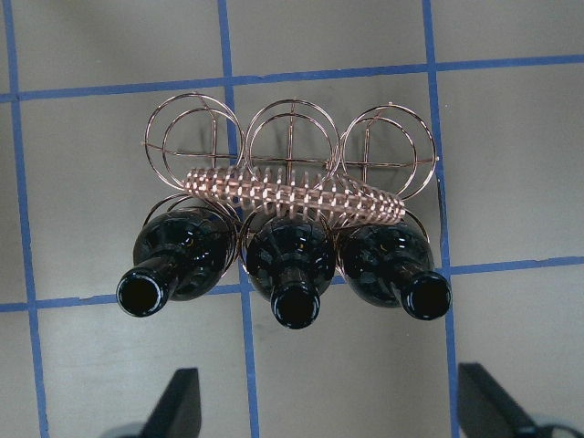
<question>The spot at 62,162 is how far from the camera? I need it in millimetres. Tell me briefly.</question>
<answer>It's 479 mm away.</answer>
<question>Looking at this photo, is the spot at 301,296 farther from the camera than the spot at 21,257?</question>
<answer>no</answer>
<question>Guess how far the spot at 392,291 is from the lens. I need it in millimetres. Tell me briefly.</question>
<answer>264 mm or so.</answer>
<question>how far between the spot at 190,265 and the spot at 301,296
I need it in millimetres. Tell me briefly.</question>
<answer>Roughly 88 mm.</answer>
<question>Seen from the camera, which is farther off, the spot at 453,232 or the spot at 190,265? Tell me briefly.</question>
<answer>The spot at 453,232 is farther.</answer>
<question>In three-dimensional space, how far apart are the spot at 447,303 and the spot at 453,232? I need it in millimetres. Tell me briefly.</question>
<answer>Roughly 280 mm in a straight line.</answer>
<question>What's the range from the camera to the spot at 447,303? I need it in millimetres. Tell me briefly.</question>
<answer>236 mm.</answer>
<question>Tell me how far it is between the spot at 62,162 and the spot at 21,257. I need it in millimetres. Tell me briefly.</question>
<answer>About 119 mm, straight-line.</answer>
